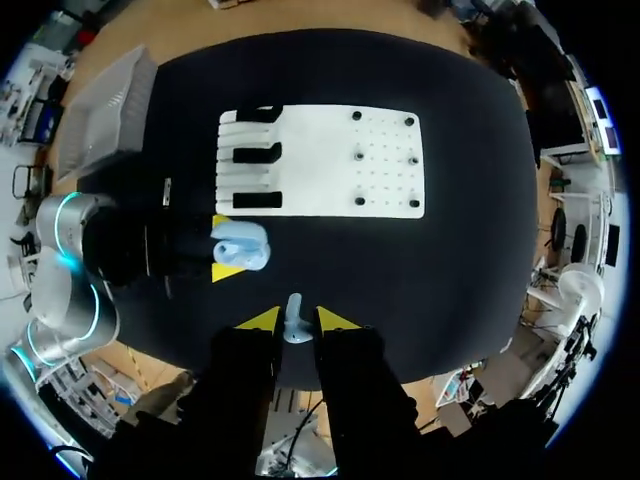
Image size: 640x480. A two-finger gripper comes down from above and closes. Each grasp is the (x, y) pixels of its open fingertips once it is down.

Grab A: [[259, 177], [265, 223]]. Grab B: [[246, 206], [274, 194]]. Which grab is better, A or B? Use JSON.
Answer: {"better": "A", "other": "too_narrow"}

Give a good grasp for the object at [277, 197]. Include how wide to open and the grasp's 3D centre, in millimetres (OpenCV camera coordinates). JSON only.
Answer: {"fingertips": [[260, 185], [260, 215]], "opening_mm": 40, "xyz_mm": [-60, -43, 271]}

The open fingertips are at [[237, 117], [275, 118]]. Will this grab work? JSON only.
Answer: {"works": false, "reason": "finger_hits_object"}

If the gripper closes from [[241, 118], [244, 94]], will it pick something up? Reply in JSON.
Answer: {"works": false, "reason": "finger_hits_object"}

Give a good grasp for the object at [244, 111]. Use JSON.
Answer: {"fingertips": [[260, 130], [263, 104]]}

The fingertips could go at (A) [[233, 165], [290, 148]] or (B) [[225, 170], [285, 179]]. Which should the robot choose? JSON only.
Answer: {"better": "A", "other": "slips"}

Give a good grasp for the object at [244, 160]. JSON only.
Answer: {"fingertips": [[259, 172], [260, 141]]}

